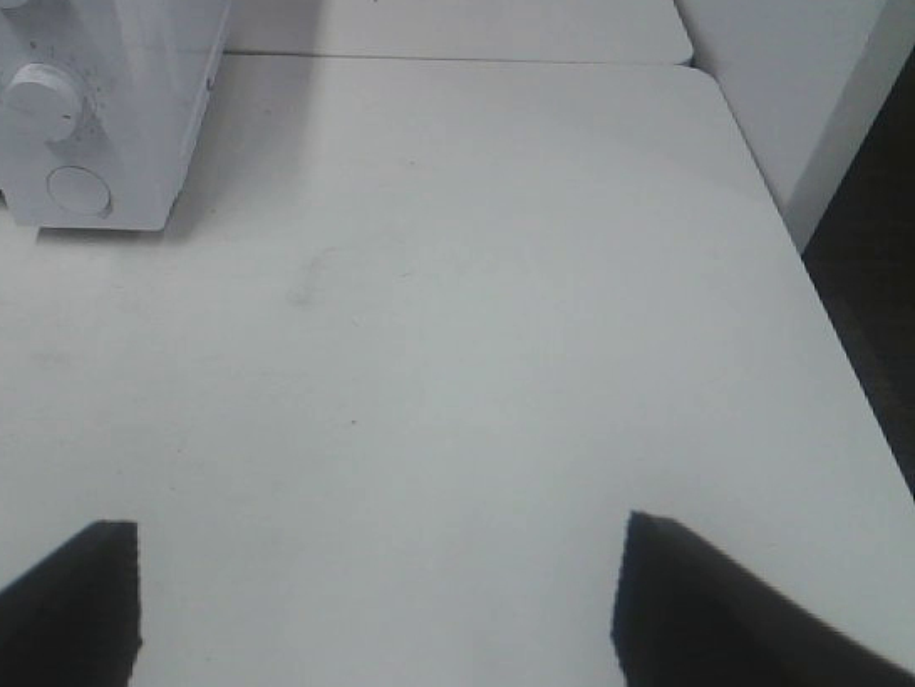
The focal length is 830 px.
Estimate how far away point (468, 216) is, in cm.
55.3
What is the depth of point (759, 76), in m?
0.603
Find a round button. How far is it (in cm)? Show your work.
Location: (79, 191)
Edges: (49, 191), (108, 191)
Size in pixels = 108 − 49 = 59 px
Real size ≈ 3.5 cm
Distance from the camera = focal length × real size / size in pixels = 830 × 3.5 / 59 = 49.2 cm
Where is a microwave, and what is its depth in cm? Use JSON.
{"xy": [52, 99], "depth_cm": 43.2}
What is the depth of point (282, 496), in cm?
40.8
